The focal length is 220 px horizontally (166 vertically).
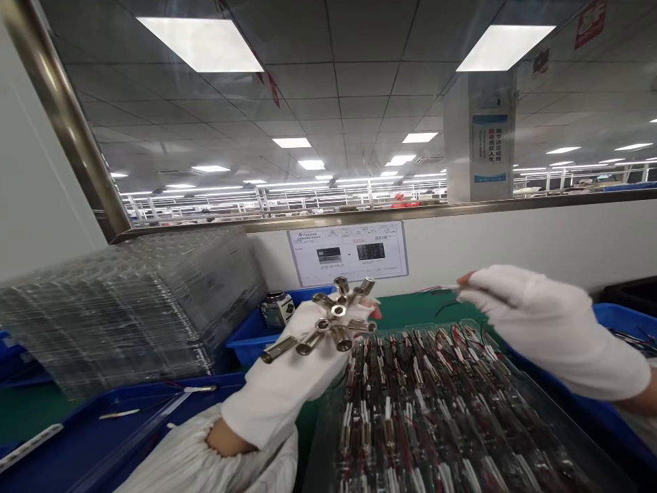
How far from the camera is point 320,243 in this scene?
24.19 inches

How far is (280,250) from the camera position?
0.634 meters

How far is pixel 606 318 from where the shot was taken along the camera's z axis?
0.293 meters

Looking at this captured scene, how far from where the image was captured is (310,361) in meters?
0.140

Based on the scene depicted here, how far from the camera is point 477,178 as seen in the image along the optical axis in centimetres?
216.1

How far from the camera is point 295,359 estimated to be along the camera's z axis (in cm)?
14.4

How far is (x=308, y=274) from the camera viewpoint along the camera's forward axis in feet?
2.122

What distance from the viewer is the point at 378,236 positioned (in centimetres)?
58.7

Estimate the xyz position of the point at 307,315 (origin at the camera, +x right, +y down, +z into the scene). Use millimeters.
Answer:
(-13, 67, 168)

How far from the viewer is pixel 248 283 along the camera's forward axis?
553mm

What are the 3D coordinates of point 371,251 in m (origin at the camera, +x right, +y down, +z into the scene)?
(0.125, 0.018, 0.604)

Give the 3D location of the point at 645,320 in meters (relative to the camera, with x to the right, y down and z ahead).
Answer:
(0.524, 0.168, 0.245)
